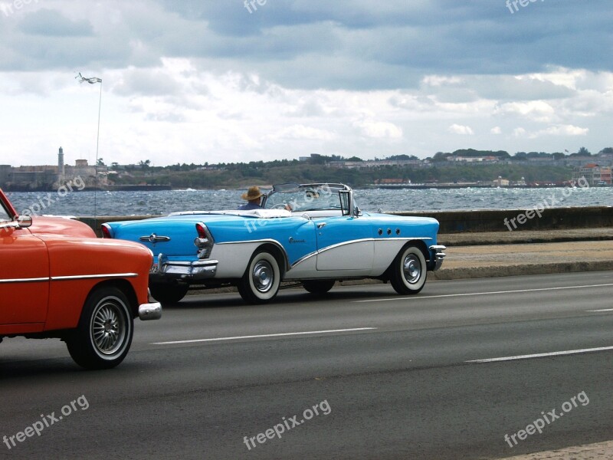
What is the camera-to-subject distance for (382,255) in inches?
620

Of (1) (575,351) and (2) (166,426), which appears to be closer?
(2) (166,426)

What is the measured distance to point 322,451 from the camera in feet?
20.7

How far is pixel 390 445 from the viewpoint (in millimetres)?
6453

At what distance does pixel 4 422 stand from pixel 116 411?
31.3 inches

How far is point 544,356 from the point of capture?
32.4 ft

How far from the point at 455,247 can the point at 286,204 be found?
12.5 meters

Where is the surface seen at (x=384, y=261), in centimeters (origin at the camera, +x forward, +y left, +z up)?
(1584, -116, -47)

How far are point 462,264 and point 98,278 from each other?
43.9 feet

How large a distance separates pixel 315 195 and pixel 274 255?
1676 mm

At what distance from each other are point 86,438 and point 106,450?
1.12 ft

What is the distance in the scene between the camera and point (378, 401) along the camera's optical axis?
7727 millimetres

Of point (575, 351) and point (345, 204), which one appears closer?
point (575, 351)

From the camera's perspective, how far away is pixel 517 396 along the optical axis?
792 centimetres

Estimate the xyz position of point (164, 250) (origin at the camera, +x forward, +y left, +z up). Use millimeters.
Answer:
(13750, 1833, -262)

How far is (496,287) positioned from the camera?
17719mm

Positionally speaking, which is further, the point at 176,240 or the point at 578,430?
the point at 176,240

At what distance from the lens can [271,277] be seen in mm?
14547

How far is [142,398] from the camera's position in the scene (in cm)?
779

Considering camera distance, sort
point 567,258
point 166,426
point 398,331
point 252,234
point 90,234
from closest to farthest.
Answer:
point 166,426, point 90,234, point 398,331, point 252,234, point 567,258

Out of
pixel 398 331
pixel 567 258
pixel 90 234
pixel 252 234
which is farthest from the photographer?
pixel 567 258

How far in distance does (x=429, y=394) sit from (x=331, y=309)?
6214 millimetres

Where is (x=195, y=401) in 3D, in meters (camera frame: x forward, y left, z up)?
(7.69, 0.80, -1.24)
